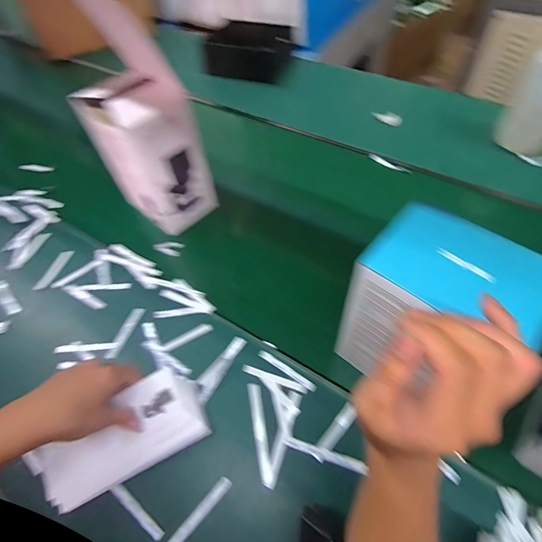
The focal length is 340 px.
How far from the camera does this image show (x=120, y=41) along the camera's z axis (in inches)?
19.70

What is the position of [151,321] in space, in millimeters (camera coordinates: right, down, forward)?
(-197, 84, 555)

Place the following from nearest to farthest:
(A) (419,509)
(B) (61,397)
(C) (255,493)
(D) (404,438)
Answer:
(D) (404,438)
(A) (419,509)
(B) (61,397)
(C) (255,493)

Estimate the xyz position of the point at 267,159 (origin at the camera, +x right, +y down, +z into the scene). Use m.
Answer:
(-0.011, -0.325, 0.979)

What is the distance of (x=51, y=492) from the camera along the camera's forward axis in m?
0.40

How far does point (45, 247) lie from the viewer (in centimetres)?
67.1

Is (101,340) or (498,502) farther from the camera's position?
(101,340)

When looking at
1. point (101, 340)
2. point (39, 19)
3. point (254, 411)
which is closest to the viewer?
point (254, 411)

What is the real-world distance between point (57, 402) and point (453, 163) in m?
0.96

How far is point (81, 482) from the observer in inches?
16.13

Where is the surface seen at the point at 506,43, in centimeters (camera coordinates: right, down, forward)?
(100.4, -96.8, 142.9)

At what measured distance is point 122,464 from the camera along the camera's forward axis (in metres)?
0.42

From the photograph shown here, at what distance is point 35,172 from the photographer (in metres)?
0.84

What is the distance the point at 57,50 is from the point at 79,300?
1093mm

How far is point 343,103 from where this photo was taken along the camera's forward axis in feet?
3.43

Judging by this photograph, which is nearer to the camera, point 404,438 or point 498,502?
point 404,438

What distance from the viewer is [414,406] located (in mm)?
203

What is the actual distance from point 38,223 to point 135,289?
295mm

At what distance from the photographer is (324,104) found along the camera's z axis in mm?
1068

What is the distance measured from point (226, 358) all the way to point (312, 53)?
1.27 m

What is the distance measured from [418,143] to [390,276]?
0.77 m

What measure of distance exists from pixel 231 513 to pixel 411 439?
11.96 inches

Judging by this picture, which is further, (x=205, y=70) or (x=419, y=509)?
(x=205, y=70)
